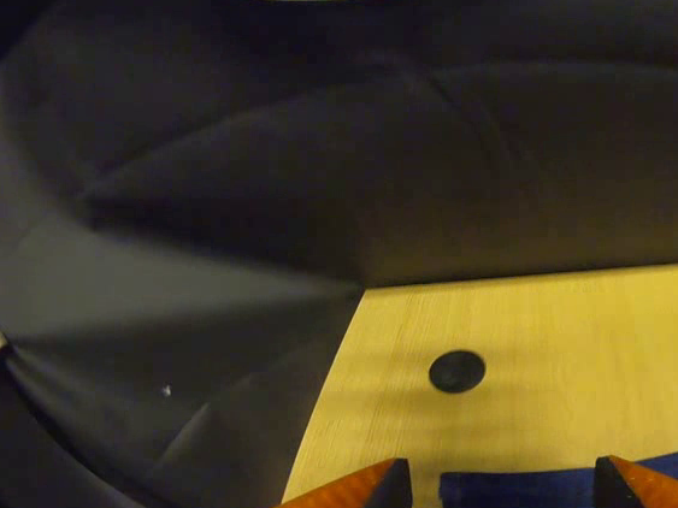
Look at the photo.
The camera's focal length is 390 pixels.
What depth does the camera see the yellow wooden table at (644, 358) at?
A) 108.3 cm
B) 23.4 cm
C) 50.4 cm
B

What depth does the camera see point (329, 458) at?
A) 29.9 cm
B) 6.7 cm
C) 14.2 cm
A

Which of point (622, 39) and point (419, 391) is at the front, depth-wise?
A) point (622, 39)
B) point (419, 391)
A

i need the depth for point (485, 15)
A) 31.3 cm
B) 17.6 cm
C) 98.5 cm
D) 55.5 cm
B

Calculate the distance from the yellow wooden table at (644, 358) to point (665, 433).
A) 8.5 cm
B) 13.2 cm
A

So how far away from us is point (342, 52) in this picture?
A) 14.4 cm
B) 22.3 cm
B

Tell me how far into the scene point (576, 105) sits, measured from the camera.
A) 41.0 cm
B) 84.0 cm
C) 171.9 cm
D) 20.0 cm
D

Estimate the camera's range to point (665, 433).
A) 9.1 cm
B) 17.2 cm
B

